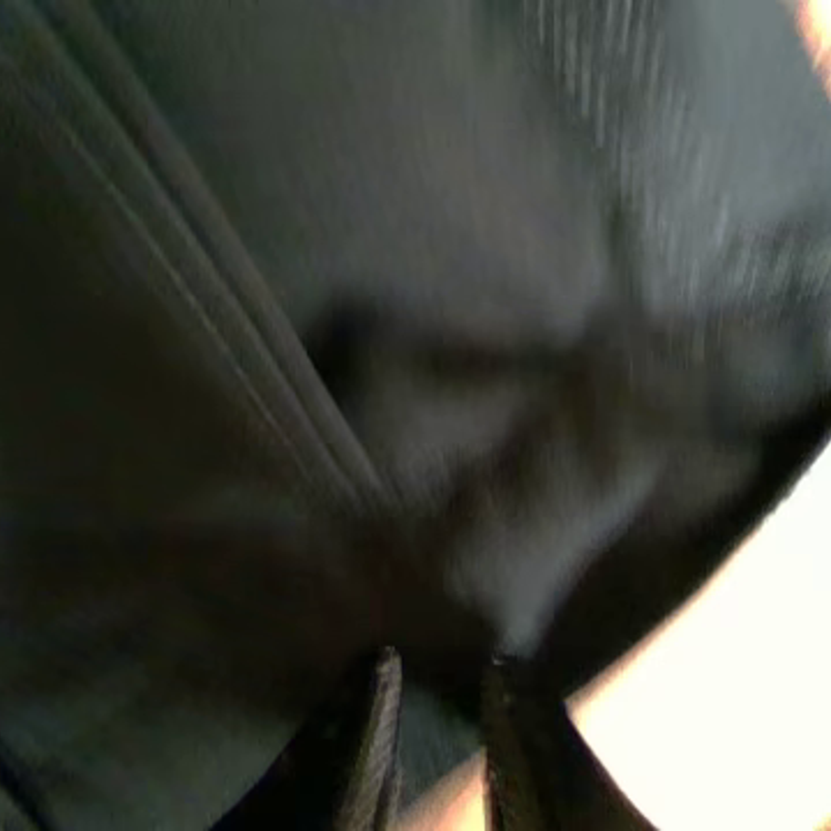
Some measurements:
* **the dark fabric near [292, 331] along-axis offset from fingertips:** 2.1 centimeters.
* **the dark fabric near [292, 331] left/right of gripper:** Left.
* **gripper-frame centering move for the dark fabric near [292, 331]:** 1.9 centimeters left, then 4.0 centimeters up.
